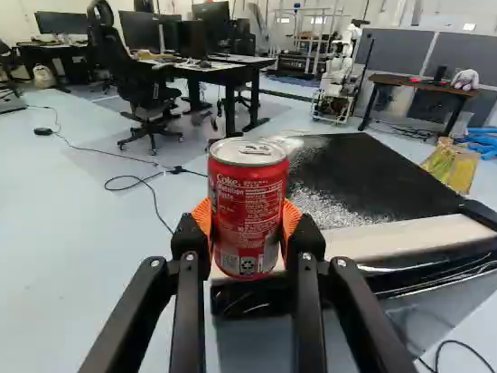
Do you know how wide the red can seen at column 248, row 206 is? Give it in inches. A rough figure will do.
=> 2in
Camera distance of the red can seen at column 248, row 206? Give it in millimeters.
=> 142mm
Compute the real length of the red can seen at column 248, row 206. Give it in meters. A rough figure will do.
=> 0.11m
